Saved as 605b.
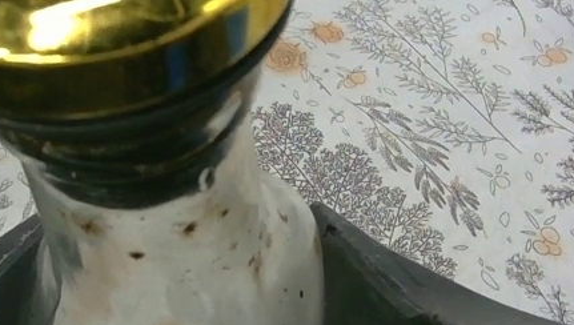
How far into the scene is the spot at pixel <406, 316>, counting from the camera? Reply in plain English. About 3.2 inches.
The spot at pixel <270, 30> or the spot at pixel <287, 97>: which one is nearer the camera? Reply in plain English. The spot at pixel <270, 30> is closest.
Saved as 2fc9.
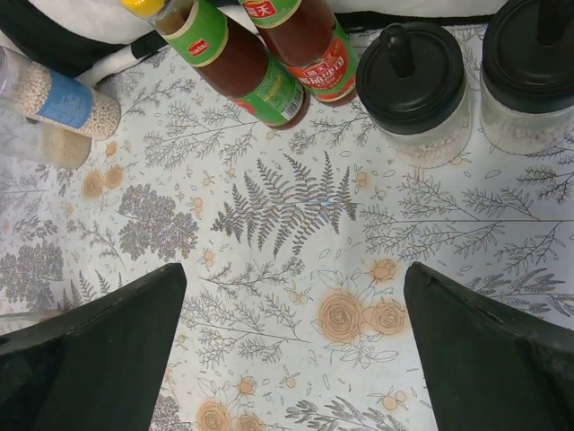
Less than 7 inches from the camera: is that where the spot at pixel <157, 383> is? yes
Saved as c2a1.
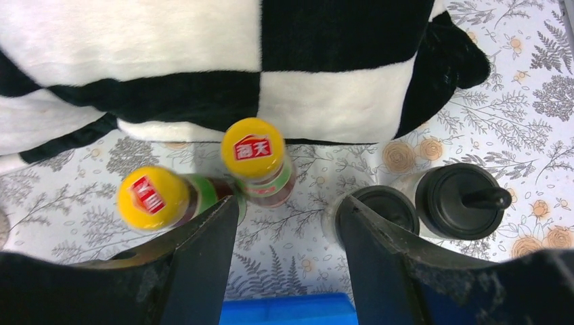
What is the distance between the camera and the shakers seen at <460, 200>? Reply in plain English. The camera is 8.9 inches from the shakers seen at <460, 200>.
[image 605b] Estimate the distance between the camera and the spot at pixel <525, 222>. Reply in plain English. It's about 13.2 inches away.
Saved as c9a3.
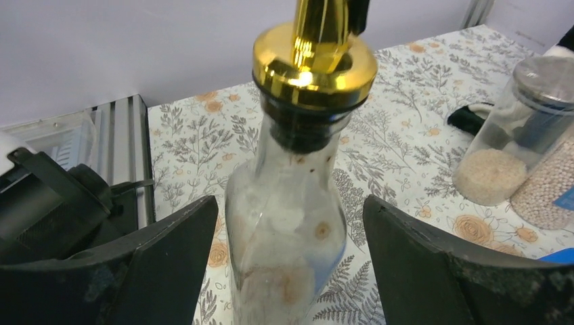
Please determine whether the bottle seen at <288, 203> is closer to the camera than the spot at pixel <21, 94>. yes
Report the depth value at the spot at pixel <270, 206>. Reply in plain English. About 4.5 inches.
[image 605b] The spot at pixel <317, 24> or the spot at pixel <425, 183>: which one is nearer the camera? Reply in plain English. Pretty sure it's the spot at pixel <425, 183>.
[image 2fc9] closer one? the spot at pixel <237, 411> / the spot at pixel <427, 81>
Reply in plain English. That's the spot at pixel <427, 81>.
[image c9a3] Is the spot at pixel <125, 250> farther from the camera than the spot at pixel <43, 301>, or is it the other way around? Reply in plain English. The spot at pixel <125, 250>, it's more distant.
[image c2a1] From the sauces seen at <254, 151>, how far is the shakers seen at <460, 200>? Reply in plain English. The distance is about 6.8 inches.
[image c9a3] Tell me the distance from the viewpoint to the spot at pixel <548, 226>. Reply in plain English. It's roughly 12.3 inches from the lens.
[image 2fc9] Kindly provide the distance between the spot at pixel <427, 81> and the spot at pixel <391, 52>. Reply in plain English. ~1.2 inches
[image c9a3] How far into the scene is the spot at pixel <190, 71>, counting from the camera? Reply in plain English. Somewhere near 20.3 inches.
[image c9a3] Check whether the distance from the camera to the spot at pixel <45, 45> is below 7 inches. no
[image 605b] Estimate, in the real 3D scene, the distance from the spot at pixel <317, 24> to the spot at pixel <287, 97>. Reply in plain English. Roughly 2.8 inches in a straight line.
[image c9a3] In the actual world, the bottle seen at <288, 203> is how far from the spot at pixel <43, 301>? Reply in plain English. Roughly 3.0 inches in a straight line.
